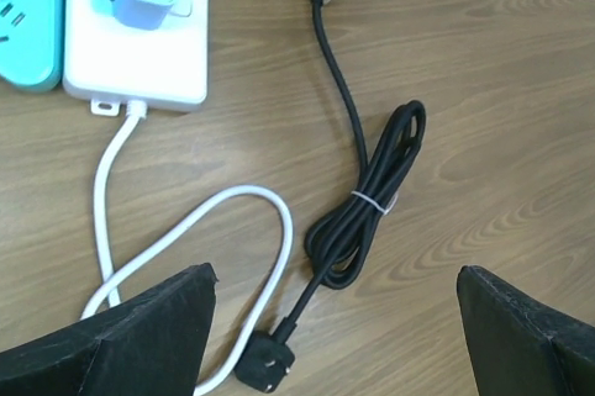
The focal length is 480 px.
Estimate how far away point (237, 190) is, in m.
0.334
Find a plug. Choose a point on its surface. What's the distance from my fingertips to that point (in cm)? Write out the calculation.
Where the fingertips would meet: at (336, 274), depth ≈ 14.9 cm
Plug: at (266, 363), depth ≈ 32.9 cm
Ahead = object depth - fingertip depth = 32.9 - 14.9 = 18.0 cm
Right of the fingertips ≈ -5.5 cm
Down from the fingertips ≈ 8.0 cm
Straight-line distance = √(ahead² + right² + down²) = √(18.0² + (-5.5)² + 8.0²) = 20.5 cm
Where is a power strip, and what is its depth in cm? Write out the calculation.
Pixel: (136, 42)
Opposite edges: (66, 17), (208, 17)
Span in the image = 208 - 66 = 142 px
Actual span ≈ 8.0 cm
Depth = focal length · actual span / span in the image = 480 · 8.0 / 142 = 27.0 cm
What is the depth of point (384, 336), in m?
0.412
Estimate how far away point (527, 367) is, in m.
0.094
